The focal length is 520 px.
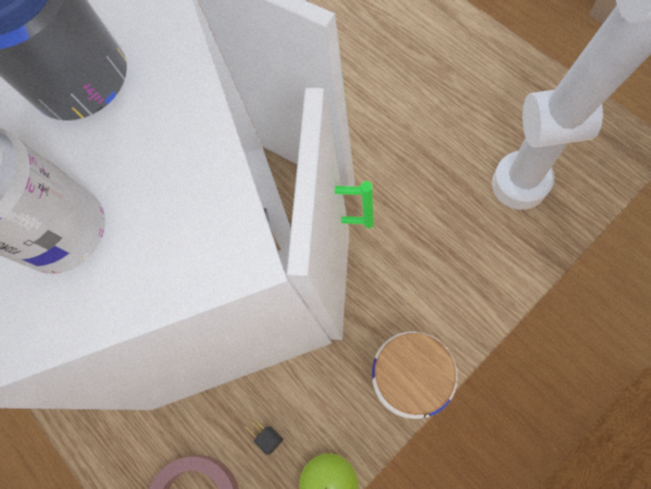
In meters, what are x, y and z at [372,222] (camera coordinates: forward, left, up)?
(0.561, -0.050, 0.024)

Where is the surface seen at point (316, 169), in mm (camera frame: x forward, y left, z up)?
(369, 6, 53)

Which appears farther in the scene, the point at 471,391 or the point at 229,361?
the point at 471,391

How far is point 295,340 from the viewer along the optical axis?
0.55 metres

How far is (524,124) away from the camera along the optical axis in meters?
0.55

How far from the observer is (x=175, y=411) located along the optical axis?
64.6 cm

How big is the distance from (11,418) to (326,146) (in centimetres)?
141.0

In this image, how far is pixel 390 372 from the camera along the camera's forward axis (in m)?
0.52

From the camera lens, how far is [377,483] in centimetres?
126.5

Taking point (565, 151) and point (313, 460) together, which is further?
point (565, 151)

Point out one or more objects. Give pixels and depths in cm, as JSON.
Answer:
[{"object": "jar", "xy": [414, 375], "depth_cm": 51.4}, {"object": "plug", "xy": [266, 438], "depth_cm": 59.5}]

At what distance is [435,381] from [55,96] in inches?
16.00

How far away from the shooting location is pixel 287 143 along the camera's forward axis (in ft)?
2.23

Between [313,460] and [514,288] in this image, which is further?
[514,288]

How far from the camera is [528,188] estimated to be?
649 mm

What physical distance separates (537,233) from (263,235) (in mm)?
442

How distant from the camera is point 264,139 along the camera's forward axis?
71.4cm

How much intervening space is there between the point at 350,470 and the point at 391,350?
0.491 feet
